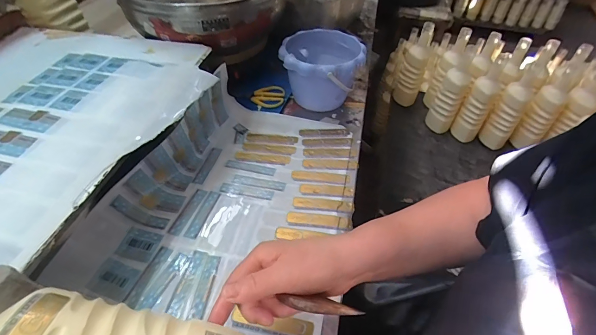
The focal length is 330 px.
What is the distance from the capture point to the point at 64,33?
0.59 metres

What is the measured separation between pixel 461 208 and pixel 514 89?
698 millimetres

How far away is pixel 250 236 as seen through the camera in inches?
17.59

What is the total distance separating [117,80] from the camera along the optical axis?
1.583ft

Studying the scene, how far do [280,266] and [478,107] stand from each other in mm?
842

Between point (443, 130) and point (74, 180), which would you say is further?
point (443, 130)

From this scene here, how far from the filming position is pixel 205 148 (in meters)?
0.56

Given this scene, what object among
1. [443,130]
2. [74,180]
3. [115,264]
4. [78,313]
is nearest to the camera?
[78,313]

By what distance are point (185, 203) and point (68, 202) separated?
0.17 m

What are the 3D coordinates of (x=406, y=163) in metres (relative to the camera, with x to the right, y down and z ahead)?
(0.314, -0.013, 0.959)

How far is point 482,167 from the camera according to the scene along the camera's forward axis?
3.100 feet

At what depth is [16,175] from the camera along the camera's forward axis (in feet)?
1.17

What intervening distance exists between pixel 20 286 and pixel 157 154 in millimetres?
236

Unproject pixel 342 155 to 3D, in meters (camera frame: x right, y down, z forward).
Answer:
(0.077, -0.021, 0.568)

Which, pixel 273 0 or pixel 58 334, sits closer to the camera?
pixel 58 334

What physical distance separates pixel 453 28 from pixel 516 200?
2.12 meters

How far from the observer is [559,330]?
7.61 inches

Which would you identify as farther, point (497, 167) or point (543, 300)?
point (497, 167)

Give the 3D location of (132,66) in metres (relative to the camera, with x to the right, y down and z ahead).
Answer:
(-0.254, -0.155, 0.507)

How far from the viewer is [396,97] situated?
3.728ft

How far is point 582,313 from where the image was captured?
0.19m

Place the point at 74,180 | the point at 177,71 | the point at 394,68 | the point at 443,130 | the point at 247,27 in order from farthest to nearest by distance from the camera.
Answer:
1. the point at 394,68
2. the point at 443,130
3. the point at 247,27
4. the point at 177,71
5. the point at 74,180

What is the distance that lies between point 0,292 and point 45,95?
0.31 metres
